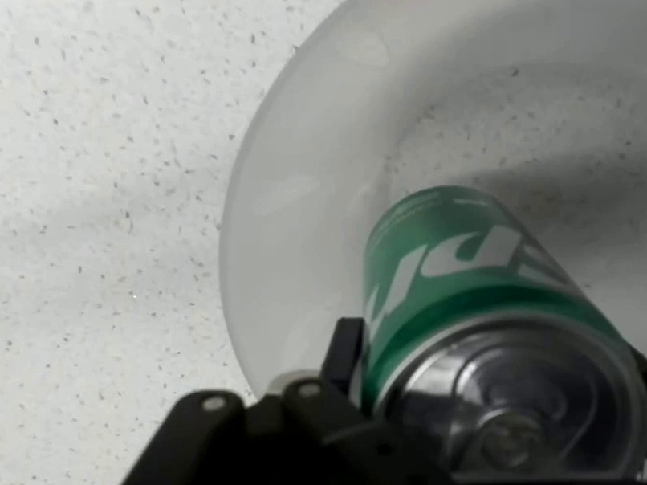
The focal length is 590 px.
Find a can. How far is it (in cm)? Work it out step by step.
Location: (502, 376)
Edge pixels: (368, 326), (622, 338)
Apparent size = √((622 - 368)² + (338 - 326)²) = 254 px
Physical size ≈ 5.4 cm
Depth = focal length · physical size / apparent size = 590 · 5.4 / 254 = 12.5 cm
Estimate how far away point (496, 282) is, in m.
0.12
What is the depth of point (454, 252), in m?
0.14
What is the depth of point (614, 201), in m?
0.24
